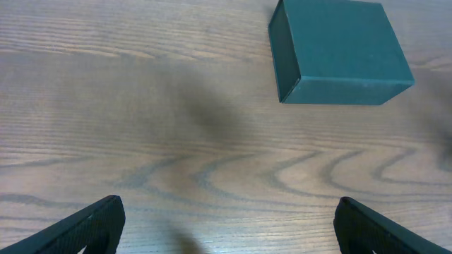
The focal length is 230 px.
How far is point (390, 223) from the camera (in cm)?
7.0
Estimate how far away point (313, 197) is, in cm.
36.1
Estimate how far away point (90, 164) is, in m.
0.33
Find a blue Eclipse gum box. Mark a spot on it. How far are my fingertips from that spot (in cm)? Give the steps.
Where the fingertips would meet: pixel (225, 208), depth ~ 9.5 cm
Blue Eclipse gum box: pixel (341, 64), depth ~ 35.7 cm
Ahead = object depth - fingertip depth = 35.7 - 9.5 = 26.2 cm
Right of the fingertips ~ 17.9 cm
Down from the fingertips ~ -13.2 cm
Total distance = sqrt(ahead**2 + right**2 + down**2) = sqrt(26.2**2 + 17.9**2 + (-13.2)**2) = 34.4 cm
